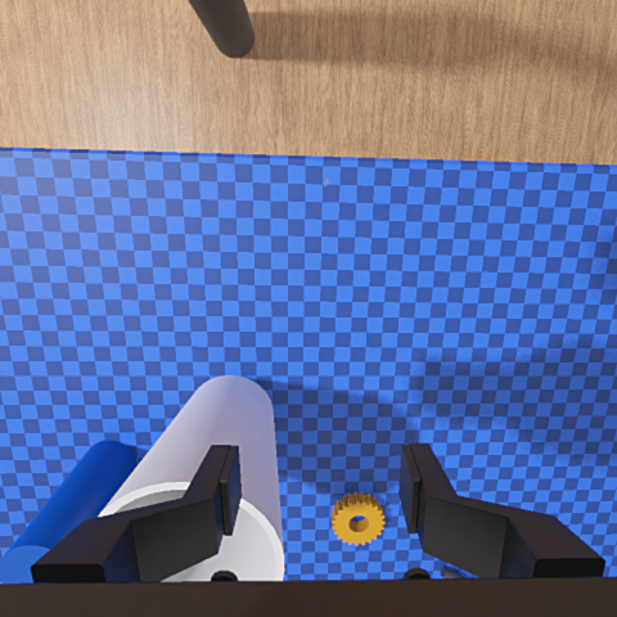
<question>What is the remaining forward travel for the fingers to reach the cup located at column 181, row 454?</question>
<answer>The cup located at column 181, row 454: 4.0 cm.</answer>
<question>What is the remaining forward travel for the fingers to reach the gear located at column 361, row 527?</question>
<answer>The gear located at column 361, row 527: 12.8 cm.</answer>
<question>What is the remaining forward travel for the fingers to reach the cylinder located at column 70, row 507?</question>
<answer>The cylinder located at column 70, row 507: 7.2 cm.</answer>
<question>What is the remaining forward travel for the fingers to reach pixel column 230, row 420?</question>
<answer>Pixel column 230, row 420: 7.3 cm.</answer>
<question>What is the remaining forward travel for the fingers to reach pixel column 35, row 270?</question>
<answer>Pixel column 35, row 270: 13.0 cm.</answer>
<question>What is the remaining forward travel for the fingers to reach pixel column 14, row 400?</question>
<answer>Pixel column 14, row 400: 12.8 cm.</answer>
